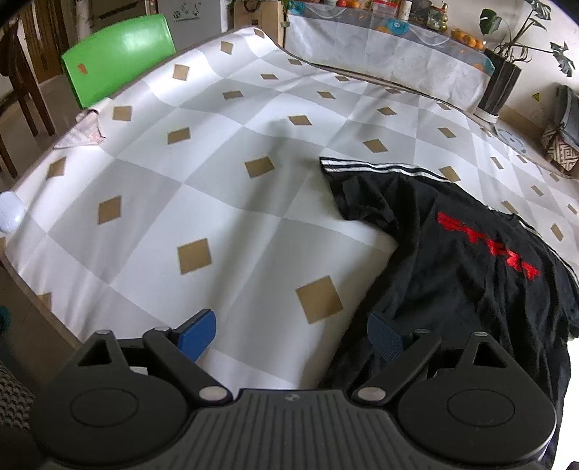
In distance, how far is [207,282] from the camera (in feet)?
1.030

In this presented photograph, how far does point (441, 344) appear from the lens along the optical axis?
8.7cm

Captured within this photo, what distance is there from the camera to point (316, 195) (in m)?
0.379

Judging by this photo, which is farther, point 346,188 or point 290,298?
point 346,188

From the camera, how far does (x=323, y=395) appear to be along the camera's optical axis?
0.060 m

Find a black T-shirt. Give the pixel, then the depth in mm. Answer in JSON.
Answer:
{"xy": [452, 260], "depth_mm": 317}

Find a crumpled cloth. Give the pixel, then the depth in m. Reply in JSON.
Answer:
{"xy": [83, 130], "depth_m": 0.371}

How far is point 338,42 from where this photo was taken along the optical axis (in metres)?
1.203

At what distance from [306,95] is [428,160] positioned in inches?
13.73

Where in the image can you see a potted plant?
[503, 83]

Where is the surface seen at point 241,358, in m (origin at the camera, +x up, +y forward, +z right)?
(-0.108, 0.253, -0.049)

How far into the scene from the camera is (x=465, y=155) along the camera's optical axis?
0.529 metres

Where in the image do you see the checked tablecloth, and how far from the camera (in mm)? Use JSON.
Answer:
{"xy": [217, 181], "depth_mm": 404}

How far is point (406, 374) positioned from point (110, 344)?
0.321 ft

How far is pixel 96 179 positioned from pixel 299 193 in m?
0.362

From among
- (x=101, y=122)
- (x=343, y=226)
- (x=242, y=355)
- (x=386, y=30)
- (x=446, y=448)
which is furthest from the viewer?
(x=386, y=30)

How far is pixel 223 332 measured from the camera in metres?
0.271

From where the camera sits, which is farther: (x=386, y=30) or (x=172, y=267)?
(x=386, y=30)

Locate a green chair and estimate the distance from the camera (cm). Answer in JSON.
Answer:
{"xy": [119, 54], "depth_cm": 38.9}

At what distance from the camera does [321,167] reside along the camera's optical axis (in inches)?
16.00

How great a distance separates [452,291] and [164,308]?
0.355 metres

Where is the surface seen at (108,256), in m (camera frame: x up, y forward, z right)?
(-0.008, 0.316, -0.256)
